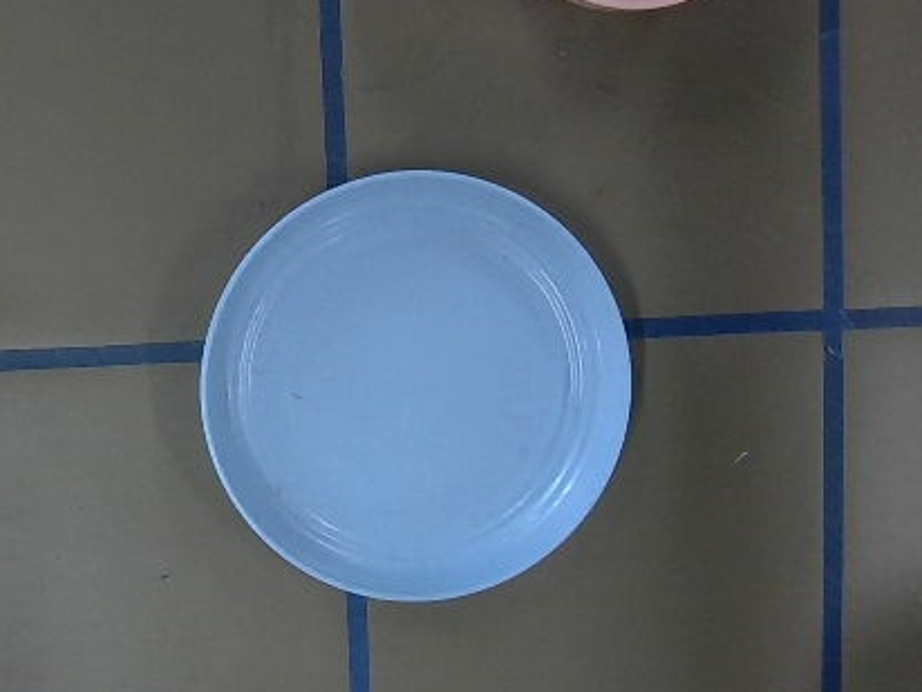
### The light blue plate — how wide is it in reality?
1) 20.0 cm
2) 9.3 cm
1

### Checking: how far is the light blue plate from my camera right now?
1) 49.9 cm
2) 91.8 cm
1

